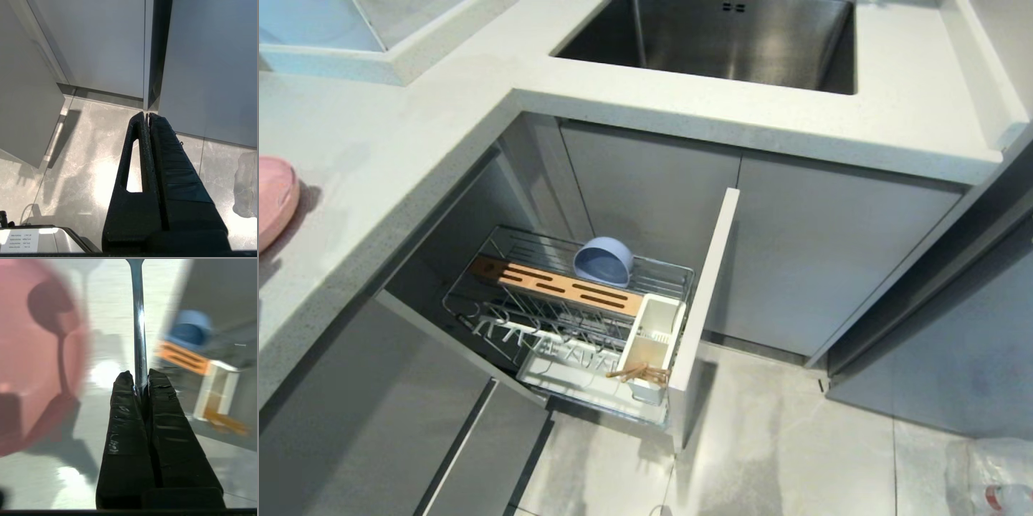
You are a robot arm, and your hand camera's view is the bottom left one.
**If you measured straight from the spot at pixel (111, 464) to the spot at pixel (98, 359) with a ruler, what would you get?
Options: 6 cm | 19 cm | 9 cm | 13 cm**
19 cm

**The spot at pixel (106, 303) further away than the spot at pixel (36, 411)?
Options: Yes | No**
Yes

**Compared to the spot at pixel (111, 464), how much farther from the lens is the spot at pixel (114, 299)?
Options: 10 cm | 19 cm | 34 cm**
19 cm

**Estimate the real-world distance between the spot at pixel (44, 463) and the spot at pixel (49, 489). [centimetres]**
3 cm

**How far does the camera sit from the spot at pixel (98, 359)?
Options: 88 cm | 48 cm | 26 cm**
26 cm

